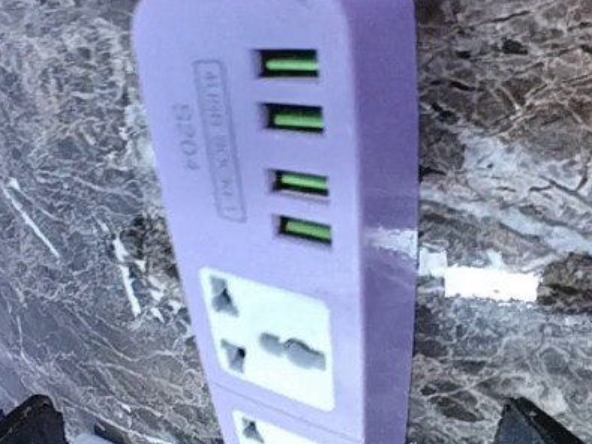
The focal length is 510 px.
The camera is 3.9 inches above the table.
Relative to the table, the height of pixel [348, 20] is 1.2 inches.
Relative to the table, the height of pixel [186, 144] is 1.2 inches.
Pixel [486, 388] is 0.0 inches above the table.
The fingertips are 2.0 inches off the table.
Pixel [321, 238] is 1.1 inches above the table.
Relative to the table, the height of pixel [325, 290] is 1.2 inches.
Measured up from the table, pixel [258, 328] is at 1.2 inches.
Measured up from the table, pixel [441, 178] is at 0.0 inches.
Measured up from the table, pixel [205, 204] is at 1.2 inches.
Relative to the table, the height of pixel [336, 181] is 1.2 inches.
